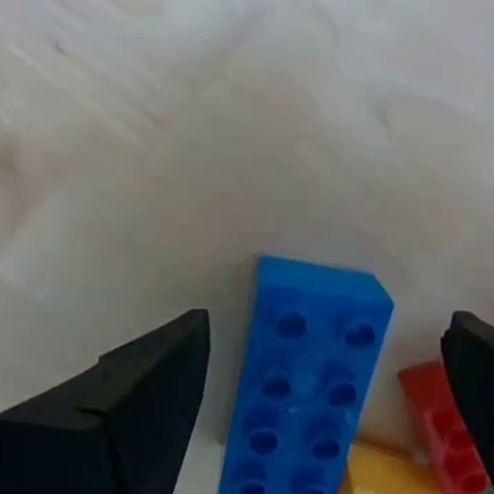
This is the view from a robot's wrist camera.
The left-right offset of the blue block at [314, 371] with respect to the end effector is 0.4 centimetres to the left.
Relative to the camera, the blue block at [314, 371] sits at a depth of 10.7 centimetres.
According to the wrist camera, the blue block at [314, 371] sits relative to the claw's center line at 0.9 centimetres down.
